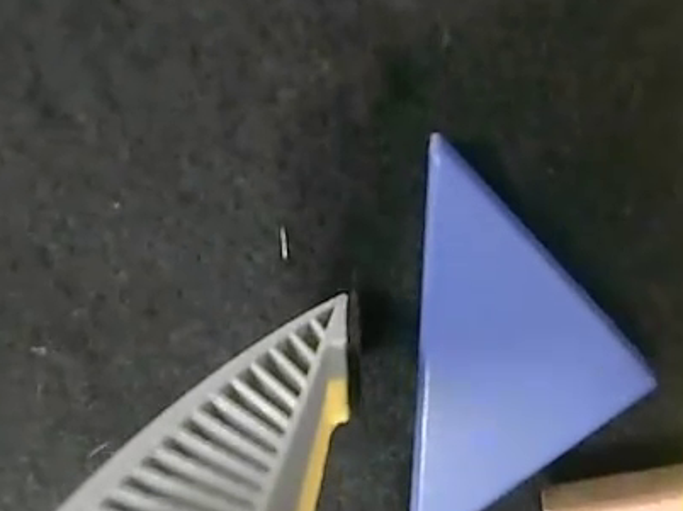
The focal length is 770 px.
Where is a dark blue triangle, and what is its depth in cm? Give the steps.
Pixel: (502, 350)
Endpoints: (419, 345), (641, 356)
Size in pixels = sqrt((641 - 419)**2 + (356 - 345)**2) = 222 px
Real size ~ 3.5 cm
Depth = focal length * real size / size in pixels = 770 * 3.5 / 222 = 12.1 cm
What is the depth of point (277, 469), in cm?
9.1
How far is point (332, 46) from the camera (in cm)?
11.7
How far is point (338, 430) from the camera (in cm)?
13.3
